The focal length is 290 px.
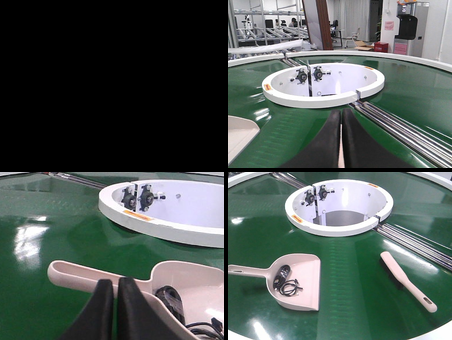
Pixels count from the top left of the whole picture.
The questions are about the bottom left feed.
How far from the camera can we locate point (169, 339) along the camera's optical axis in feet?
0.270

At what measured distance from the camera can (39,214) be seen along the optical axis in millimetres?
755

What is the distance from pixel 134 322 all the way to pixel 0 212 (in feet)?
2.420

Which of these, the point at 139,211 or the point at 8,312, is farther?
the point at 139,211

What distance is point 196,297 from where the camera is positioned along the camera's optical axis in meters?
0.444

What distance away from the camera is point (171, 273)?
448mm

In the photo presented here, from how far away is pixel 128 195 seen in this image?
995 mm

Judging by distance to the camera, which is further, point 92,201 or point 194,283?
point 92,201

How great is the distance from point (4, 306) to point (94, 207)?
1.633 ft

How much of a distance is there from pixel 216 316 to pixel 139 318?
1.143ft

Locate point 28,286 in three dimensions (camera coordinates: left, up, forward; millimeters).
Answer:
(126, -46, 445)

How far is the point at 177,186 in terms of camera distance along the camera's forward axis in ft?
3.737

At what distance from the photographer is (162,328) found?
0.088 meters

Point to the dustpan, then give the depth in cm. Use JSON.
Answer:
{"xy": [210, 296], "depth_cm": 44.9}

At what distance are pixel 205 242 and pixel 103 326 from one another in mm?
565

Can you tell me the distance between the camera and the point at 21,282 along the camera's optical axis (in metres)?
0.454

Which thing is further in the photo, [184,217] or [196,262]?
[184,217]

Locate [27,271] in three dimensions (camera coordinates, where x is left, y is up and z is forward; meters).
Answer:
(0.140, -0.026, 0.483)
